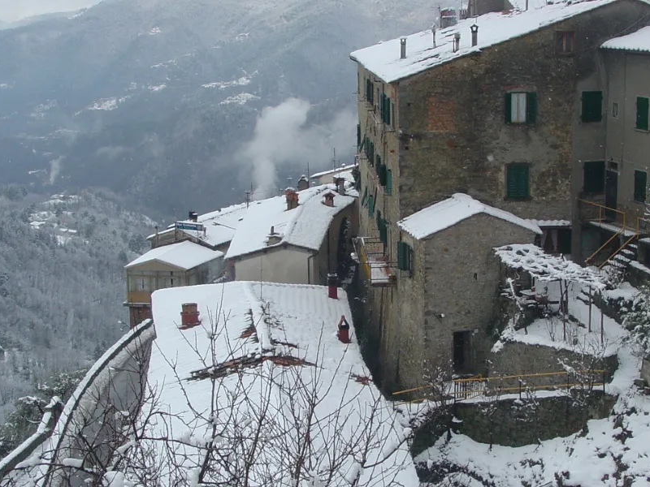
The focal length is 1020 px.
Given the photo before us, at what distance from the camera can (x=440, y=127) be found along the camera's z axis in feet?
105

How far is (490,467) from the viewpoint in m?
26.9

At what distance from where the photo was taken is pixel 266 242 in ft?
138

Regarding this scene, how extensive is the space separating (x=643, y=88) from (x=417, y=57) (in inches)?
295

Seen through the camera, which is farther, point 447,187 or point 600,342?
point 447,187

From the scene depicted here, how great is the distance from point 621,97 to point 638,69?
1.28 metres

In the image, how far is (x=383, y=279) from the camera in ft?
110

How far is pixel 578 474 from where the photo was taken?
24677 millimetres

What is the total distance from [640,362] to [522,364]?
10.4ft

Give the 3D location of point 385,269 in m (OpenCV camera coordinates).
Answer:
(2.03, 0.89, 34.27)

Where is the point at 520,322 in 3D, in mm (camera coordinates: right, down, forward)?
(5519, 2238, 28729)

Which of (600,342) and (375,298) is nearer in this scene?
(600,342)

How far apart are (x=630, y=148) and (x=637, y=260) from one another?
3.81 metres

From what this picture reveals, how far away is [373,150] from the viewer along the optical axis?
1489 inches

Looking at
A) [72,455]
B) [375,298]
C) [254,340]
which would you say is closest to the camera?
[72,455]

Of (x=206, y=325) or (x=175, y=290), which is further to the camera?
(x=175, y=290)

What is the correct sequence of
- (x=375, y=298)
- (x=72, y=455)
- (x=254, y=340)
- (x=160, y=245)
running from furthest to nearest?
1. (x=160, y=245)
2. (x=375, y=298)
3. (x=254, y=340)
4. (x=72, y=455)

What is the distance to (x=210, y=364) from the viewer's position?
27207 millimetres

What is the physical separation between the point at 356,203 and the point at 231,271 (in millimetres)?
8652

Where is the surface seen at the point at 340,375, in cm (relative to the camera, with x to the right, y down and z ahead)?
(41, 363, 2812)

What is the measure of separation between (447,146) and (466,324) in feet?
18.9

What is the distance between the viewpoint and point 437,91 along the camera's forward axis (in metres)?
31.7

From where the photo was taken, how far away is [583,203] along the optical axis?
33.7 m
